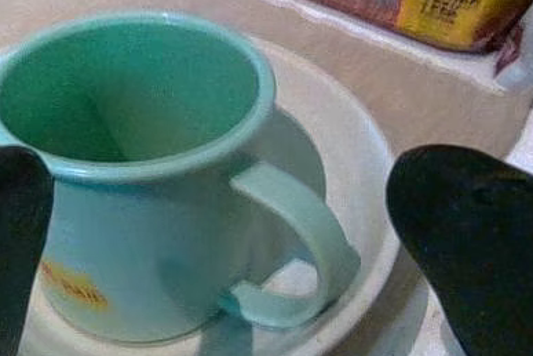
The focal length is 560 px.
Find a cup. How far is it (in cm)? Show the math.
Location: (139, 108)
Endpoints: (105, 16), (215, 313)
Size in the image = √((215 − 105)² + (313 − 16)²) = 317 px
Actual size ≈ 10.3 cm
Distance from the camera = focal length × actual size ÷ size in the image = 560 × 10.3 ÷ 317 = 18.2 cm
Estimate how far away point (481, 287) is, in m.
0.08
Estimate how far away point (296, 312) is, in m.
0.15
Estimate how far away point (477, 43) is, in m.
0.32
